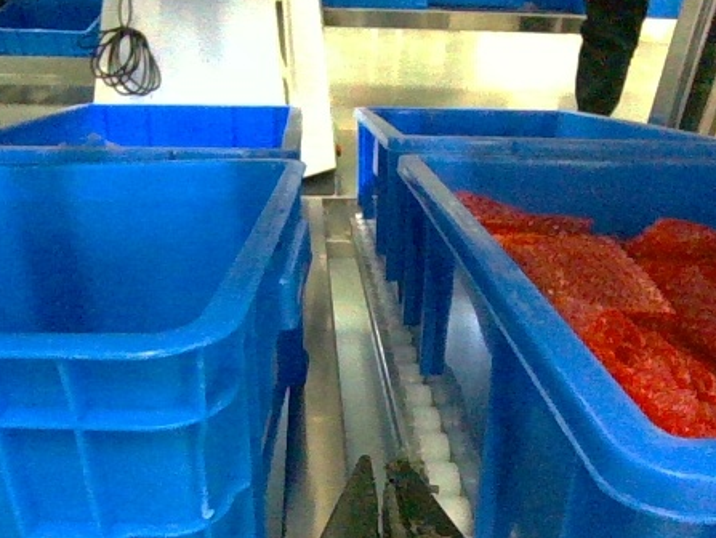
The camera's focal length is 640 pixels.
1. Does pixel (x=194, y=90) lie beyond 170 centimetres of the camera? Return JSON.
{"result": false}
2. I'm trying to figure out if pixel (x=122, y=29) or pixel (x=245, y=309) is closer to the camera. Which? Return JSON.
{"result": "pixel (x=245, y=309)"}
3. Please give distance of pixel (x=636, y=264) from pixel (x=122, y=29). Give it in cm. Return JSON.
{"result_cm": 108.0}
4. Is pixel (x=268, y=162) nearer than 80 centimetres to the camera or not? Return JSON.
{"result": true}
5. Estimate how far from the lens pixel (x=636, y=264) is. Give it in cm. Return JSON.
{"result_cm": 50.3}
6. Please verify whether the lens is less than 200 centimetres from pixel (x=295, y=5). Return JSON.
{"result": true}
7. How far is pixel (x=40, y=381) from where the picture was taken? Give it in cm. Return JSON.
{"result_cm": 19.3}
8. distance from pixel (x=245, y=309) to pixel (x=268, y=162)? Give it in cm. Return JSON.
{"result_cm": 29.5}
